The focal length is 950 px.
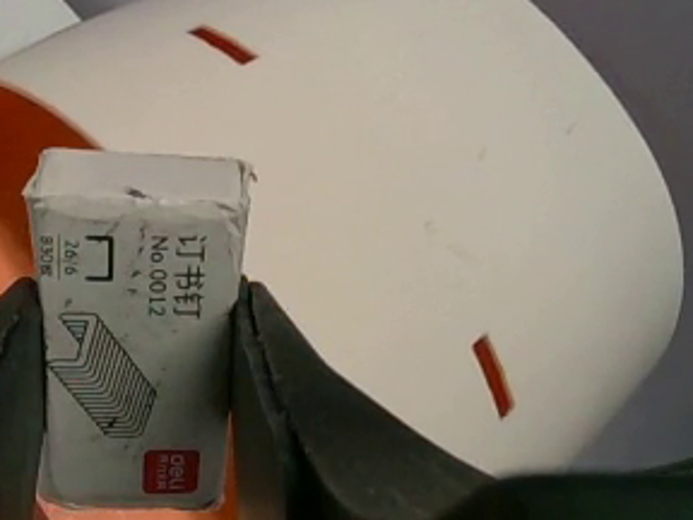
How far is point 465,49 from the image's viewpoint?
0.955 feet

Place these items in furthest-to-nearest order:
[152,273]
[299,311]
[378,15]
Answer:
[378,15] > [299,311] > [152,273]

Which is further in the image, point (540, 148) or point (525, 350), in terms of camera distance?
point (540, 148)

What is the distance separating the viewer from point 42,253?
0.123 meters

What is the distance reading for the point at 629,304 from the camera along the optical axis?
311mm

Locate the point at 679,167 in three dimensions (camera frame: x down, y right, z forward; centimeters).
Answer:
(-3.7, 12.8, 39.3)

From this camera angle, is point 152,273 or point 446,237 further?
point 446,237

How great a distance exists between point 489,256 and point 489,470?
0.183ft

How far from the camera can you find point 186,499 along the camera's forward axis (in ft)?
0.472

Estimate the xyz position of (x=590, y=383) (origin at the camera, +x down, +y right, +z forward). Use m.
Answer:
(0.036, 0.071, 0.299)

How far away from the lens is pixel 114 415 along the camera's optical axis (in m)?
0.134

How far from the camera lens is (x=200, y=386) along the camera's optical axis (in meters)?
0.135

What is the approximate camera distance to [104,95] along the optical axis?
0.773 ft

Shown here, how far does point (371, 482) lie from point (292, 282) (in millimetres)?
147

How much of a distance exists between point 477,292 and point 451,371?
0.079ft

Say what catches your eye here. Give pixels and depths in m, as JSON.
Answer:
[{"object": "cream drawer box", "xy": [374, 138], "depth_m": 0.257}]

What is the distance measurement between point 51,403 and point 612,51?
12.05 inches

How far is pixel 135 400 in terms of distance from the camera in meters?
0.134
